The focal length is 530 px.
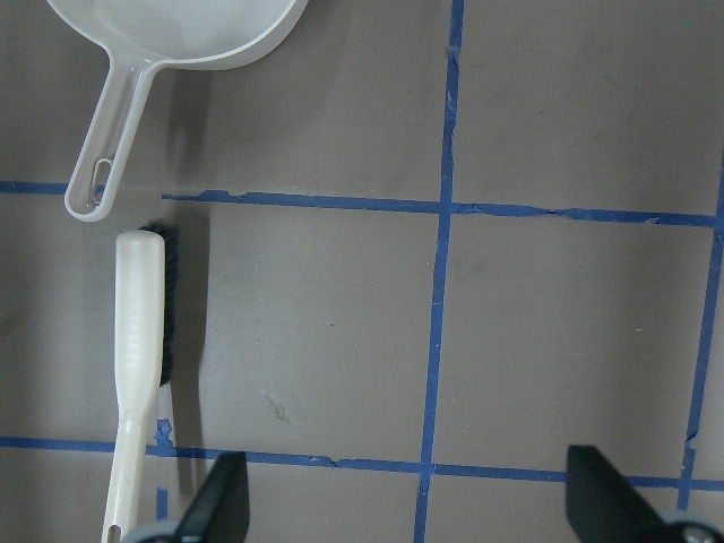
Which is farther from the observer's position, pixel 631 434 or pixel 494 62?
pixel 631 434

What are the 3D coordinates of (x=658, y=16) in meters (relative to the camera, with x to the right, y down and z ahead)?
(0.245, -0.212, 0.434)

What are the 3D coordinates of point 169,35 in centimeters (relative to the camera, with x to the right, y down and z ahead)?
(-16.6, -20.1, 44.7)

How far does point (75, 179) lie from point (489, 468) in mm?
422

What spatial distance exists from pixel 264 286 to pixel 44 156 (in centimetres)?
22.5

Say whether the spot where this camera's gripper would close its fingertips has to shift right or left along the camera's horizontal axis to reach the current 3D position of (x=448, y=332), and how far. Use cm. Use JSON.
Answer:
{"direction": "right", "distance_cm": 6.4}

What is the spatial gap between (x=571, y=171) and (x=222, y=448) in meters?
0.401

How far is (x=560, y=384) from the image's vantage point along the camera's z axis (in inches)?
18.68

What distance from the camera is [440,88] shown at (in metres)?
0.447

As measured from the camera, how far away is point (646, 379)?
0.472 metres

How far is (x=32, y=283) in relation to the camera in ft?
1.567

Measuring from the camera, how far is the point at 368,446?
19.16 inches

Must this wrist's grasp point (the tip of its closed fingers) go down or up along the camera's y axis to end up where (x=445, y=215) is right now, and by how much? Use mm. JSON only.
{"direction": "up", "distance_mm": 107}

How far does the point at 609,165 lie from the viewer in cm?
45.0

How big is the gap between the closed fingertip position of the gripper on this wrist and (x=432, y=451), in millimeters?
347

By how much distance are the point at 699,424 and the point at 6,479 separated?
2.139 feet

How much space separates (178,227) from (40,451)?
0.256 metres

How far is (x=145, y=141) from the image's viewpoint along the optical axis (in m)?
0.460

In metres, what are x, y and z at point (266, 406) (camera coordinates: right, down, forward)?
(-0.090, 0.124, 0.485)

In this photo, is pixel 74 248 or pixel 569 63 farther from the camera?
pixel 74 248

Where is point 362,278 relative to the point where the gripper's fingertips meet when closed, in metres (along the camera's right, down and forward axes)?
(-0.013, -0.051, 0.308)

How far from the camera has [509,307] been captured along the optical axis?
18.41 inches

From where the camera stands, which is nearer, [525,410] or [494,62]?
[494,62]

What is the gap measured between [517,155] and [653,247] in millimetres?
144

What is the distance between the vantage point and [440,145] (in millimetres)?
453
